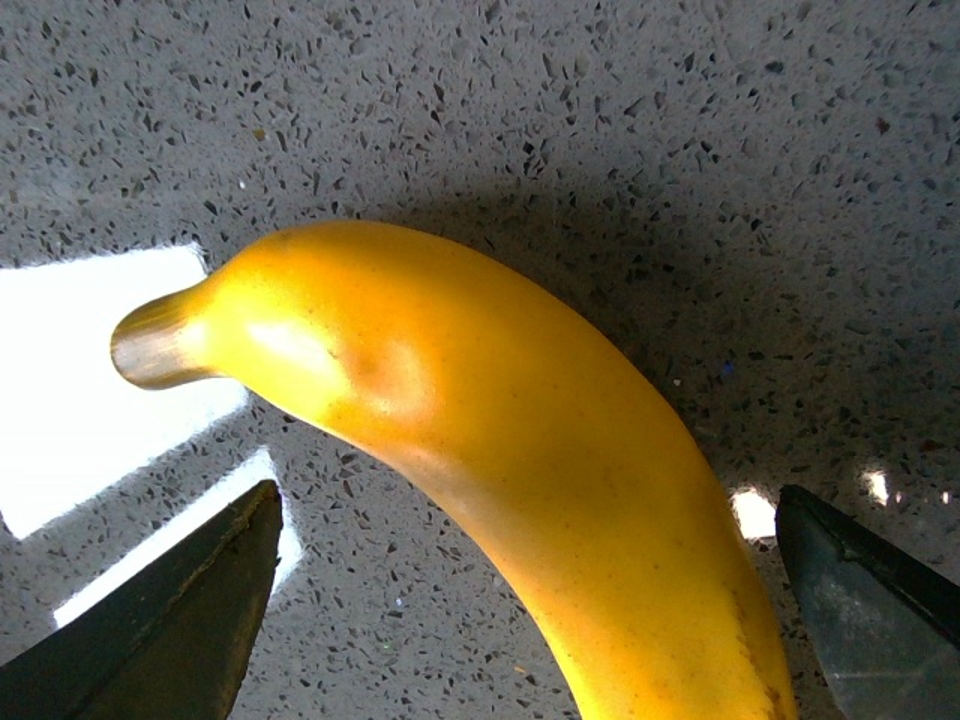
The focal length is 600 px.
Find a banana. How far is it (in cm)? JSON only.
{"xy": [387, 336], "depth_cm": 8.5}
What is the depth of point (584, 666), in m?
0.093
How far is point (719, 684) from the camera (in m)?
0.086
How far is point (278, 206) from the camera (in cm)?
12.1
